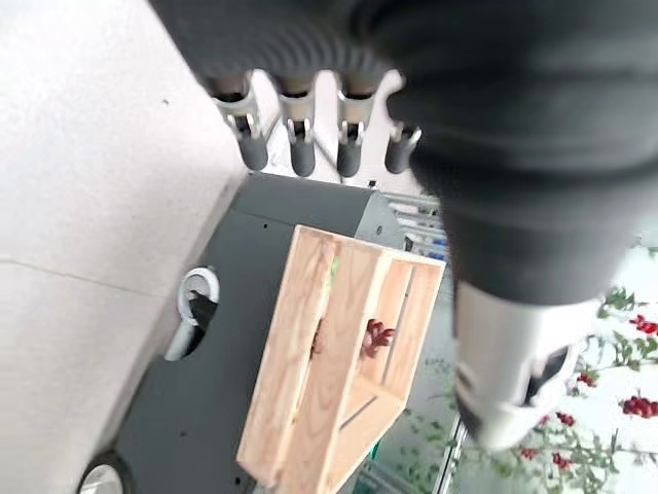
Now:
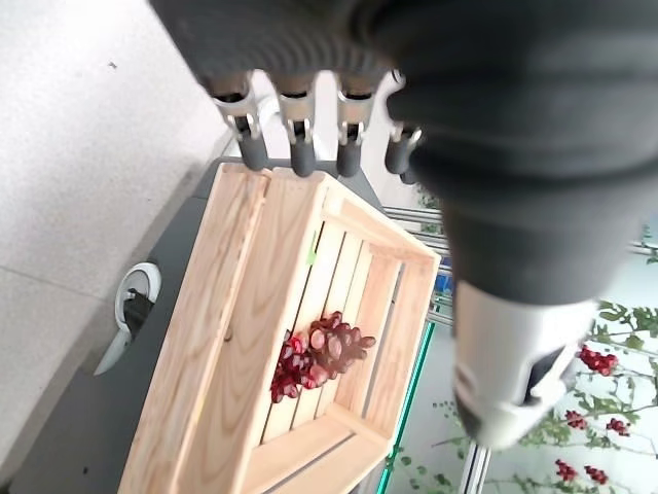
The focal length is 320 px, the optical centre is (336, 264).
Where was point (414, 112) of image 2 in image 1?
on the gripper
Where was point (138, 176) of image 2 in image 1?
[188, 194]
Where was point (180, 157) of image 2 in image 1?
[219, 174]
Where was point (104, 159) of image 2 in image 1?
[162, 183]
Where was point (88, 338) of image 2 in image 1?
[159, 329]
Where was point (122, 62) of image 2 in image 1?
[171, 96]
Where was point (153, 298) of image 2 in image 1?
[215, 299]
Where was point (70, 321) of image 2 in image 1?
[145, 318]
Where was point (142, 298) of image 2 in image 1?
[204, 299]
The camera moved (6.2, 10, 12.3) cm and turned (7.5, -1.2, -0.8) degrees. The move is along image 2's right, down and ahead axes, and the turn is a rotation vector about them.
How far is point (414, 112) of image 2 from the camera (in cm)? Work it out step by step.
Same point in image 1: it moves with the camera, so can't triangulate
Depth ≈ 6.1 cm
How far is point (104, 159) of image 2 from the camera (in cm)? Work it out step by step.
Same point in image 1: (162, 183)
Lens distortion: small
Without the rotation = (162, 183) rotated by (-7.5, 1.2, 0.8) degrees = (175, 225)
Parallax in x = 175 − 104 = 71 px
Pixels from centre = 175 − 336 = -161 px
Depth = (focal length × move right − pixels from centre × move ahead) ÷ parallax = (320 × 6.2 − (-161) × 12.3) ÷ 71 = (1984 − (-1980.3)) ÷ 71 = 3964.3 ÷ 71 = 55.8 cm
